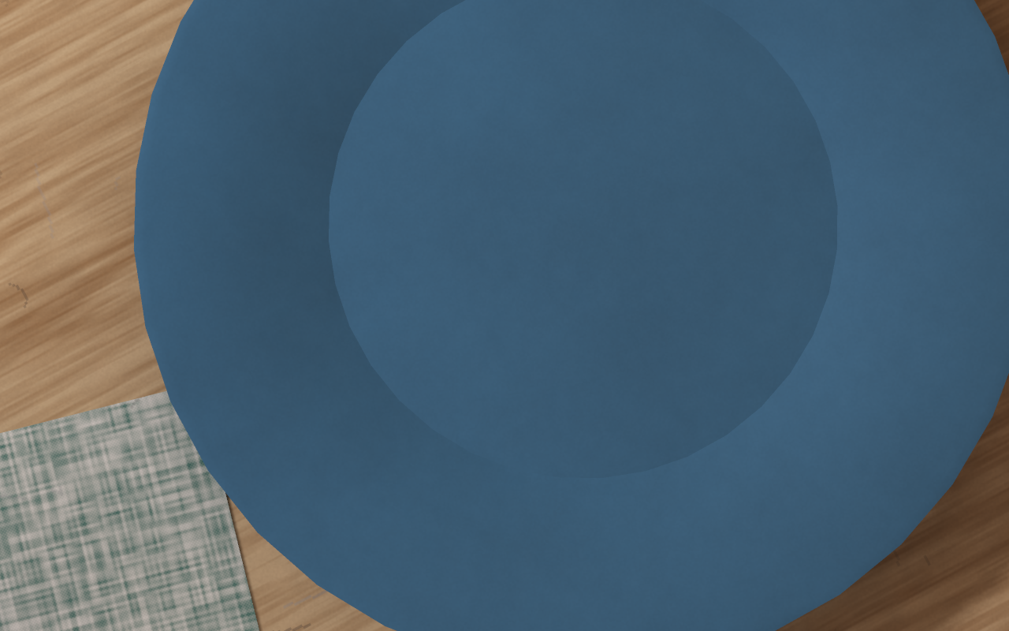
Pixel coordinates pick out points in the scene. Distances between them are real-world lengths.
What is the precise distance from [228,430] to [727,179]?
150 millimetres

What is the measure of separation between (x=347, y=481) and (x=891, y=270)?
155 millimetres

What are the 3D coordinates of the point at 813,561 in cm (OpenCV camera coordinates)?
(8.1, 6.5, 71.9)

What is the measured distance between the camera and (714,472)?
72.9 cm

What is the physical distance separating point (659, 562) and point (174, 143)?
170 millimetres

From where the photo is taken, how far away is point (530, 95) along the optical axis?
739 millimetres

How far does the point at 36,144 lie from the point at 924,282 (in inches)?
9.53

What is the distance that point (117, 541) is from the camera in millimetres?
735

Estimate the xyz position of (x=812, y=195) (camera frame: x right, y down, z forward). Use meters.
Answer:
(0.083, -0.032, 0.737)

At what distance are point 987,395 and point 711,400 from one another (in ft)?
0.239

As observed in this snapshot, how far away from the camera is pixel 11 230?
0.741 m

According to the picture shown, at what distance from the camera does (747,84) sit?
29.09 inches

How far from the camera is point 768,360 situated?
734mm

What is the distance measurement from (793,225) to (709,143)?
32mm

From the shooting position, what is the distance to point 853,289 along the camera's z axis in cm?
73.3

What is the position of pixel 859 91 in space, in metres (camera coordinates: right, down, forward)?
(0.095, -0.060, 0.734)

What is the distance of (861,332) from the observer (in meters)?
0.730

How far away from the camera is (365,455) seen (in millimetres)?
726
